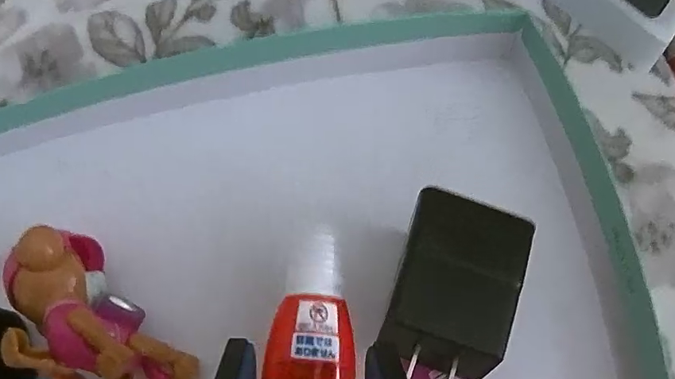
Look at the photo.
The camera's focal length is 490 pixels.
Question: To keep the red bottle seen at (311, 355) from colliding with the black charger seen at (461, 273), which sideways direction in the image should it not be moved, right or left?
Answer: Right

Question: When the black charger is dragged toward the photo's centre, which side of it trails, left or right?
Answer: Right

Question: Plotting raw top-origin pixel (x, y) centers on a standard y-up chart, which point sits nearer the chart's top, the red bottle seen at (311, 355) or the black charger?
Answer: The red bottle

